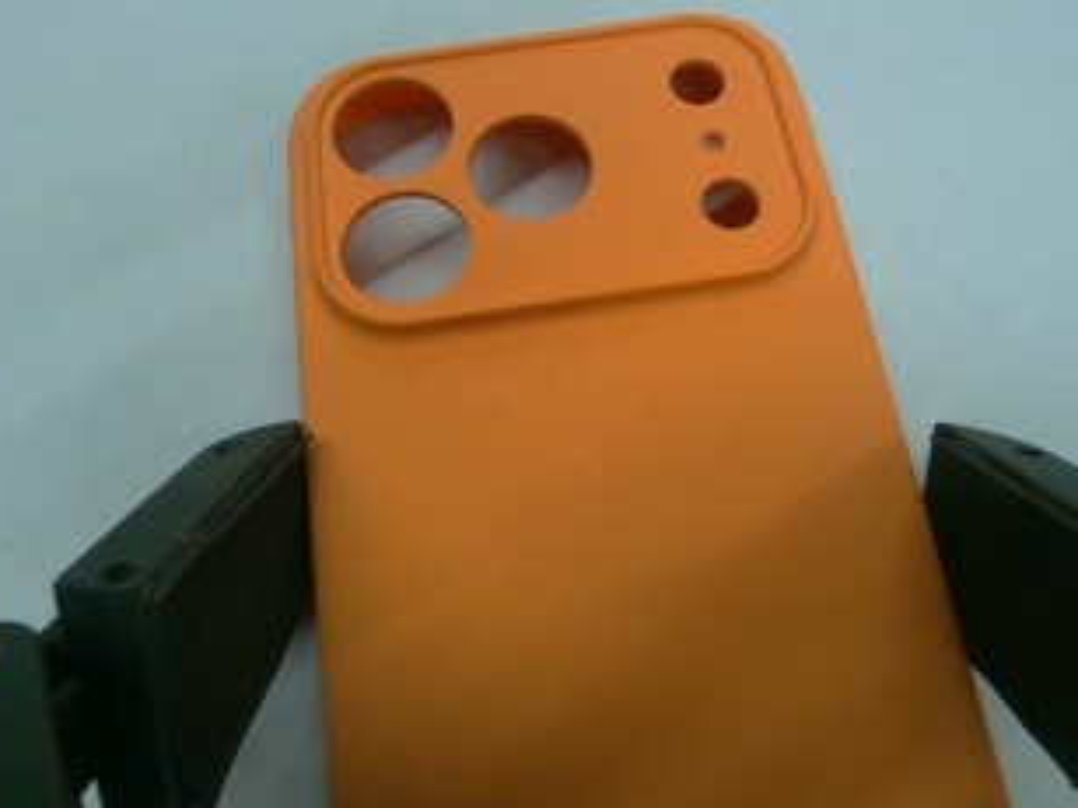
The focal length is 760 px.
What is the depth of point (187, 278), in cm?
11.6
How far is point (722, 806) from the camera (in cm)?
7.6
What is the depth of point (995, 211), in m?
0.12
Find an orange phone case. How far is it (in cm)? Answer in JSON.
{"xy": [642, 655], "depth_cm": 8.0}
